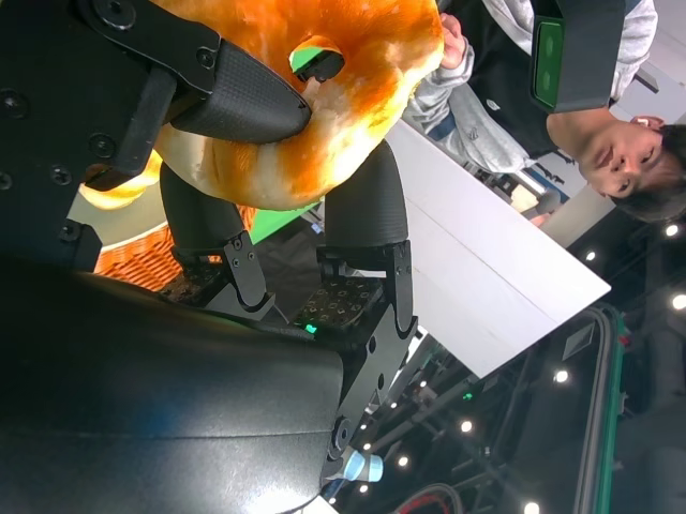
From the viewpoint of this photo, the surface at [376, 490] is 19 feet away.
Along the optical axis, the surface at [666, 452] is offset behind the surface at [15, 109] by 8 feet.
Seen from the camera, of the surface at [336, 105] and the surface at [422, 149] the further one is the surface at [422, 149].
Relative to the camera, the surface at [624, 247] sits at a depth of 15 feet.
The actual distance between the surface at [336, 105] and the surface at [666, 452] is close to 11 feet.
